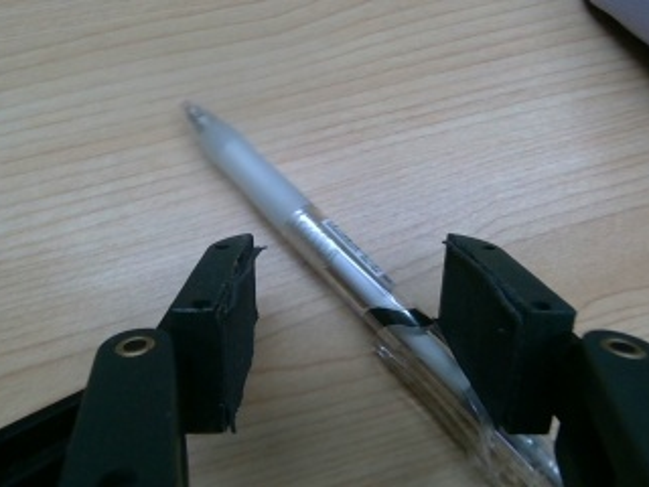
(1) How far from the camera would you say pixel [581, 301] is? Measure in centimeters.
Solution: 12.0 cm
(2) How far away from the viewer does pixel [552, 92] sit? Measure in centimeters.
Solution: 15.1 cm
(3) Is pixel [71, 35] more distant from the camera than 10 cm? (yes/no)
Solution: yes
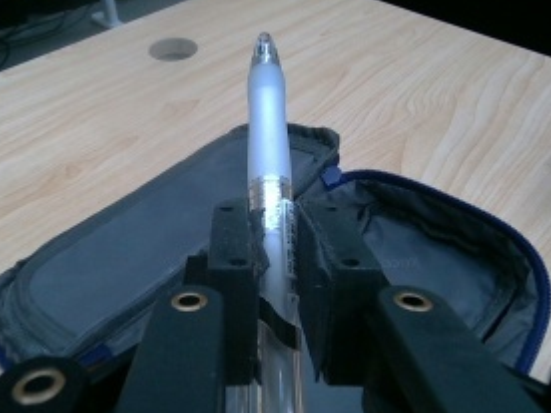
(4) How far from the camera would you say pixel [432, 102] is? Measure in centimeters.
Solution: 38.8 cm
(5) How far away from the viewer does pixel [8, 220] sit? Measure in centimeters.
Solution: 27.4 cm
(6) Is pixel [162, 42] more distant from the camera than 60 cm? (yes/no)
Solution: no
